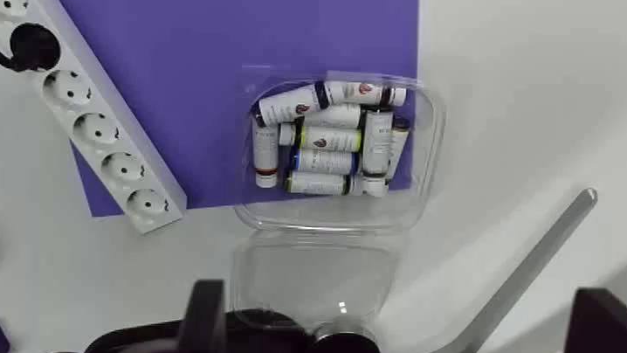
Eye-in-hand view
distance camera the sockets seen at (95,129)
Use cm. About 56.9cm.
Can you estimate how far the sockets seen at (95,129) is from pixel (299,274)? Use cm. About 27.3cm.
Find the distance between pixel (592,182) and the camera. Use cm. About 68.9cm.
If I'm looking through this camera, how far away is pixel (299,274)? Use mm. About 710mm.
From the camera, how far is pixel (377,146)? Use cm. About 59.8cm.
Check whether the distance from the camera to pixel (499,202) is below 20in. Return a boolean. False
